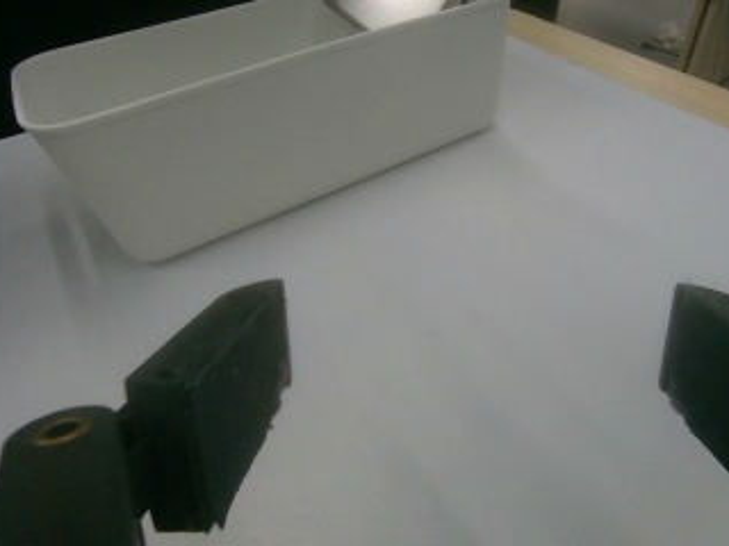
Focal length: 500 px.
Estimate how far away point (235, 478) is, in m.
0.074
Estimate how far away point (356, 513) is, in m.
0.186
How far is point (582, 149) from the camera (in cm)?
34.2
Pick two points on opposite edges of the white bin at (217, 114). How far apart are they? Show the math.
Physical size ≈ 25.6 cm
Opposite edges: (60, 166), (500, 60)
Size in pixels = √((500 − 60)² + (166 − 60)²) = 453 px
